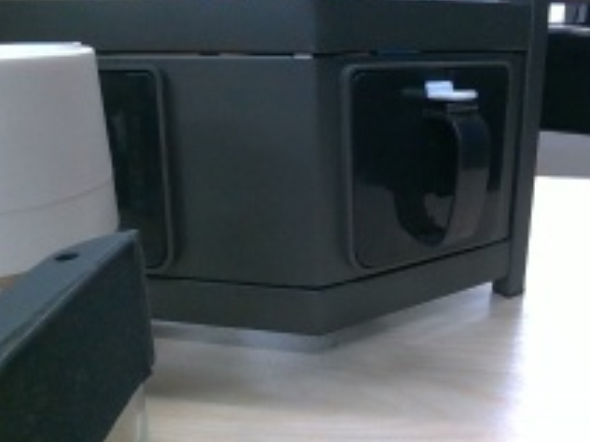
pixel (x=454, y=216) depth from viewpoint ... 0.215 m
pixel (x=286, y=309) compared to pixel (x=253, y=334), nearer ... Pixel (x=286, y=309)
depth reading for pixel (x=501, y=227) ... 0.265 m
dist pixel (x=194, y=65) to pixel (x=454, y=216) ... 0.105 m
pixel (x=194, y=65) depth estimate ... 0.213 m
